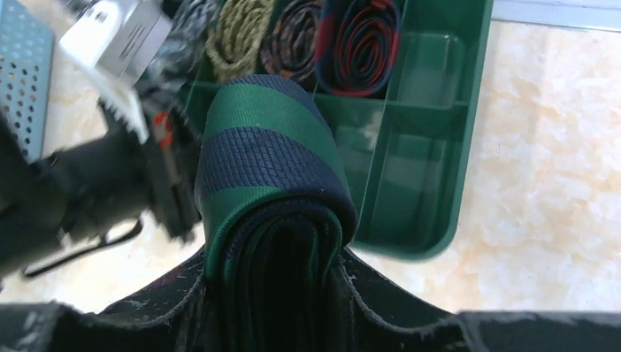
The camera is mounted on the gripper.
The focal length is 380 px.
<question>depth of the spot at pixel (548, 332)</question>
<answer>33 mm</answer>
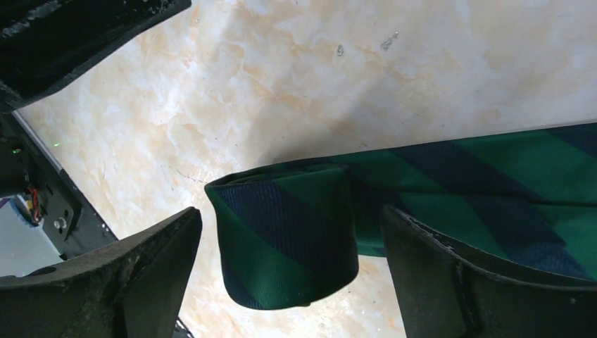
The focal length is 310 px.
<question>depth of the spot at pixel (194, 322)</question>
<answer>294 mm</answer>
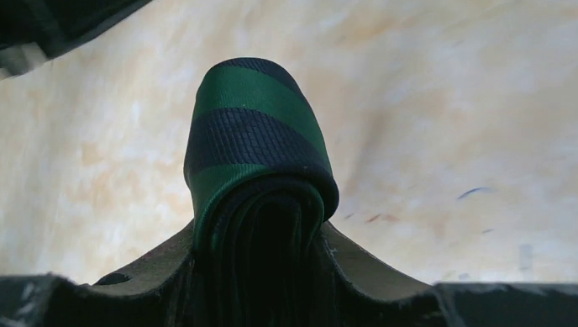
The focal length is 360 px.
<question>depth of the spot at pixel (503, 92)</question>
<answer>257 mm</answer>
